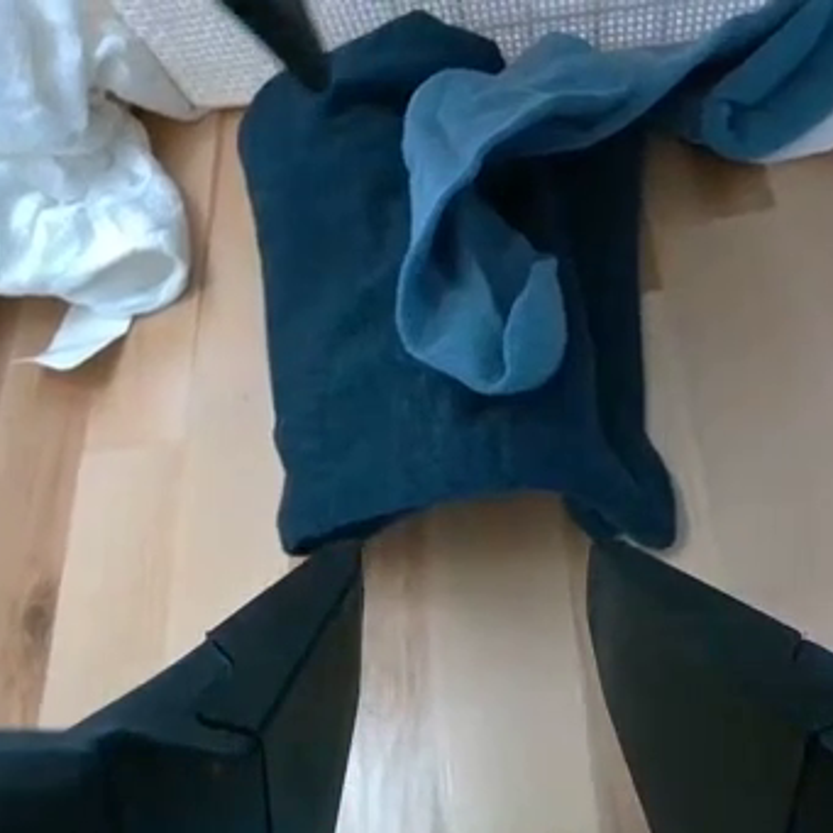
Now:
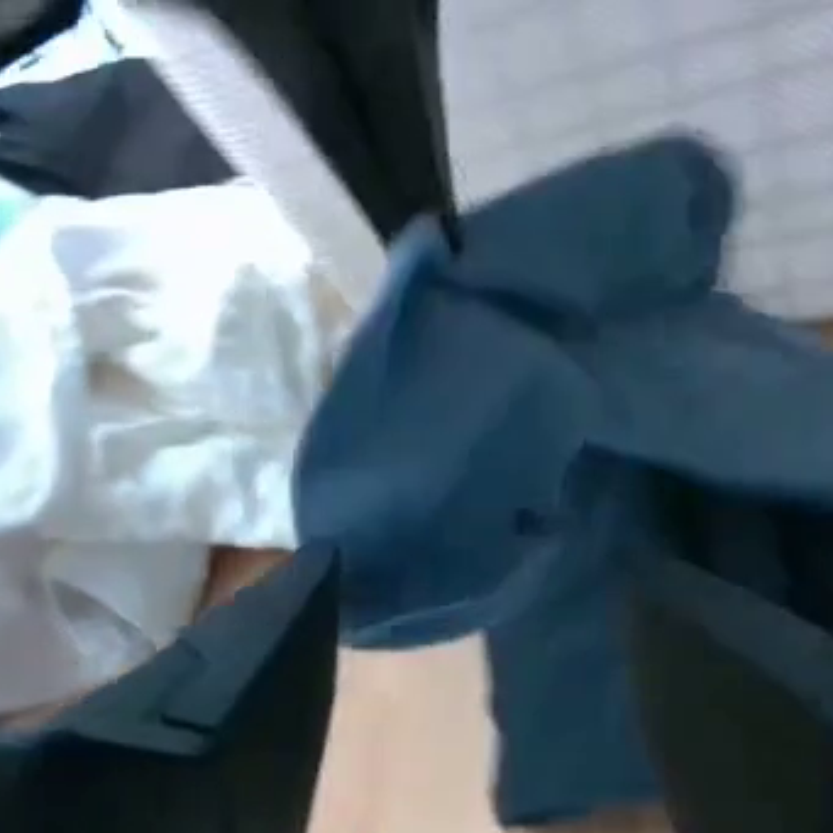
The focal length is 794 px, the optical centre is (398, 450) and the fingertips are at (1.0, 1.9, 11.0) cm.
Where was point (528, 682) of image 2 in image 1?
[312, 404]
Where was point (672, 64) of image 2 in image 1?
out of view
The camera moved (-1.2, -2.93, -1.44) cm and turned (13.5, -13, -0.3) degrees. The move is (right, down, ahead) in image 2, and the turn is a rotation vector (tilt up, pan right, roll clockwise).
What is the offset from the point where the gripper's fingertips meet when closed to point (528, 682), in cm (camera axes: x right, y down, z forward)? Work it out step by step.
Match in image 1: (312, 404)
Lens distortion: small
With the camera's turn undone = (312, 404) rotated by (-13.5, 13, 0.3) degrees = (494, 594)
Shift in y = 594 - 682 = -88 px
Pixels from centre = 594 - 450 = 144 px
Depth = (focal length * move down - pixels from centre * move ahead) / shift = (794 * (-2.93) - 144 * (-1.44)) / (-88) = (-2326.42 - (-207.36)) / (-88) = -2119.06 / (-88) = 24.1 cm
Right of the camera = (x - centre x) * depth / focal length = (528 - 398) * 24.1 / 794 = 3.9 cm
Down from the camera = (y - centre y) * depth / focal length = (682 - 450) * 24.1 / 794 = 7.0 cm
From the fingertips = (right, down, depth) - fingertips = (3.9, 7.0, 24.1) - (1.0, 1.9, 11.0) = (2.9, 5.1, 13.1) cm
If I closed now, would that point be between the fingertips? no
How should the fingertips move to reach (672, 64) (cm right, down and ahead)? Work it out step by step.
Match in image 1: out of view, so can't triangulate
Depth ≈ 25.6 cm
Right of the camera ≈ 9.0 cm
Down from the camera ≈ -12.6 cm
From the fingertips = (right, down, depth) - fingertips = (9.0, -12.6, 25.6) - (1.0, 1.9, 11.0) = (8.0, -14.5, 14.6) cm
If I closed now, would that point be between the fingertips? no
